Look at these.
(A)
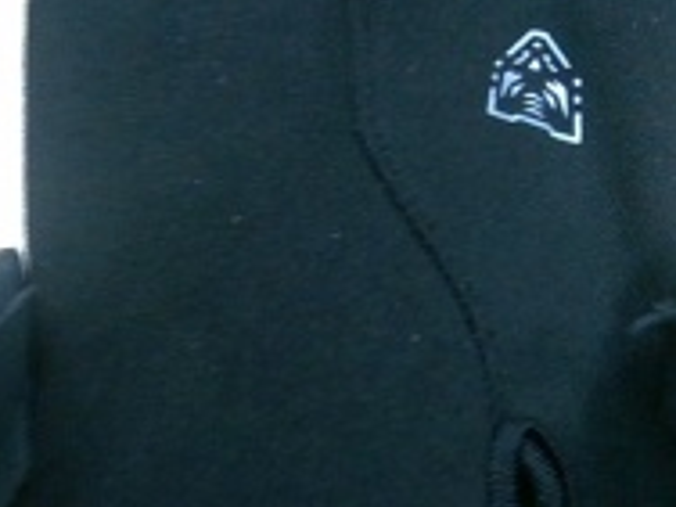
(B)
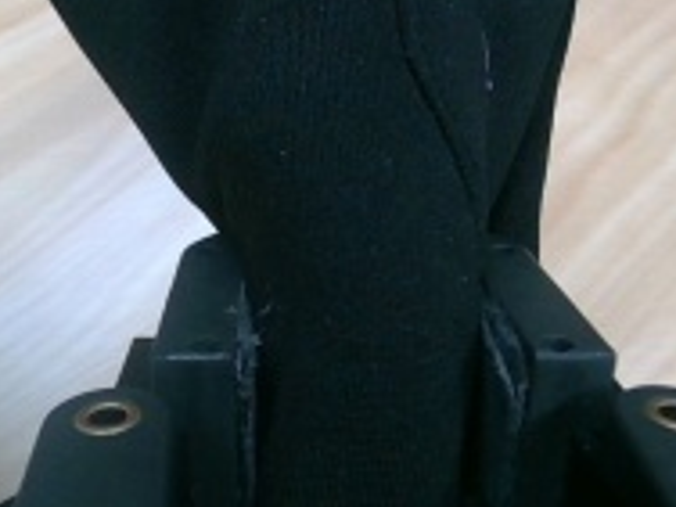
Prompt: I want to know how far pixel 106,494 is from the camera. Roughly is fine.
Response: Roughly 6 cm.

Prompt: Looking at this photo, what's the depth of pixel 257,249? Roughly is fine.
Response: Roughly 9 cm.

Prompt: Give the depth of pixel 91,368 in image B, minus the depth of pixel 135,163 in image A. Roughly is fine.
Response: 14 cm.

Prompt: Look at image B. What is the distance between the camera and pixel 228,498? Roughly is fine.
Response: Roughly 9 cm.

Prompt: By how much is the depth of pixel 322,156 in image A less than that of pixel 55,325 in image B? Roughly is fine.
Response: 14 cm.

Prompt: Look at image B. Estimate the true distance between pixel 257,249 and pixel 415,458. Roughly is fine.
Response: Roughly 3 cm.

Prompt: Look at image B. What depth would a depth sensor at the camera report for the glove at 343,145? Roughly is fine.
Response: Roughly 9 cm.

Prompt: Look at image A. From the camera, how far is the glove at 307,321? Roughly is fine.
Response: Roughly 10 cm.

